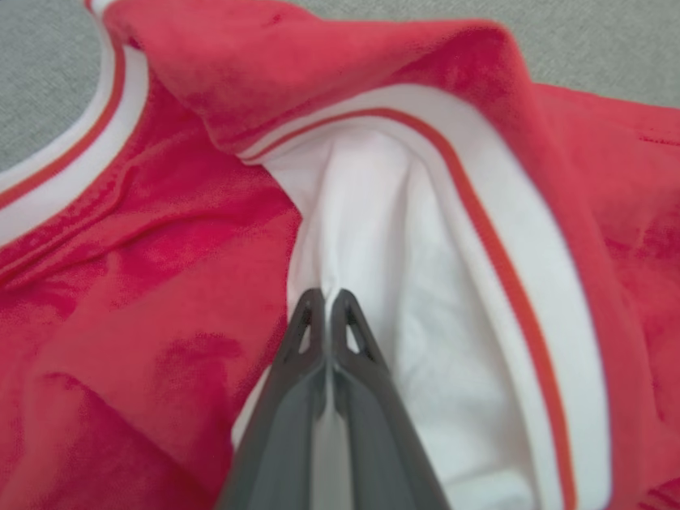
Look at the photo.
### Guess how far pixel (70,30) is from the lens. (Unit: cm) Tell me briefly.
Estimated at 16.0 centimetres.

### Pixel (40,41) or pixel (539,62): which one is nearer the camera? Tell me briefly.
Pixel (40,41) is closest.

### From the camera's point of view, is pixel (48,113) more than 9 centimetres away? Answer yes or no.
yes

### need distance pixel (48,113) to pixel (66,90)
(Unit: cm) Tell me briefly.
I'd say 1.2 centimetres.

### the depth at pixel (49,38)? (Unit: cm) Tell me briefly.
About 15.7 centimetres from the camera.

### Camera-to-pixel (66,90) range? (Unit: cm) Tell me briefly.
Somewhere near 14.7 centimetres.

